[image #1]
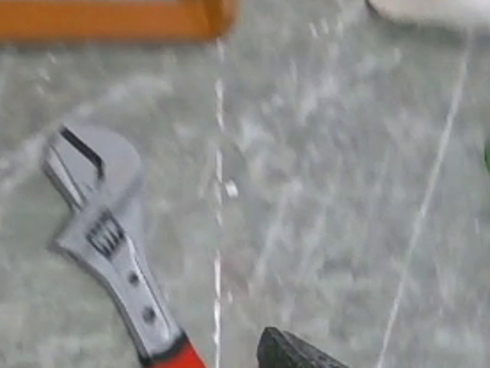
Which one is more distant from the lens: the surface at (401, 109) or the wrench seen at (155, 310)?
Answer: the surface at (401, 109)
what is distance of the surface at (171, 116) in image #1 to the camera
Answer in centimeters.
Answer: 43.2 cm
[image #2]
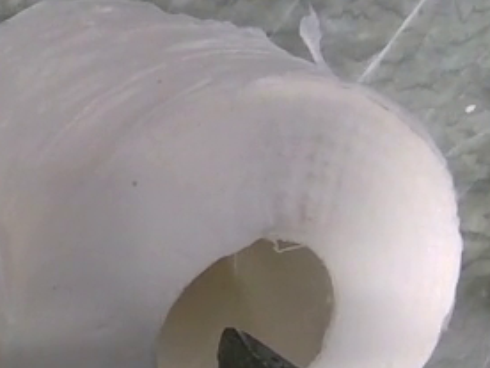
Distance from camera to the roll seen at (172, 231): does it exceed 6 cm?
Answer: yes
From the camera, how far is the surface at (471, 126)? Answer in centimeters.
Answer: 31.3 cm
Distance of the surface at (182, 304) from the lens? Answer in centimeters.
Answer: 15.7 cm
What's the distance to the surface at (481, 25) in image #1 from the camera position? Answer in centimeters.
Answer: 52.6 cm
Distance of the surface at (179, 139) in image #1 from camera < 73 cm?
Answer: yes
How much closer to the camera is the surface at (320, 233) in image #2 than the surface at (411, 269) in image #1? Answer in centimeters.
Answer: 37.2 cm
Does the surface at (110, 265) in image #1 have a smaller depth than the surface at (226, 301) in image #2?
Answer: no
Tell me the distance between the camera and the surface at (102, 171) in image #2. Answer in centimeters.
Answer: 12.6 cm
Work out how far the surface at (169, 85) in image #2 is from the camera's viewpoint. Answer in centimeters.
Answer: 13.6 cm
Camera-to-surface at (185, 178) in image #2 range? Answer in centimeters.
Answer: 13.4 cm
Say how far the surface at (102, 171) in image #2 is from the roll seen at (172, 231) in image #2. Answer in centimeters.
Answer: 1.8 cm
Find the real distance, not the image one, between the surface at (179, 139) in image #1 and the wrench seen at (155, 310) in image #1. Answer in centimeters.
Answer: 9.8 cm
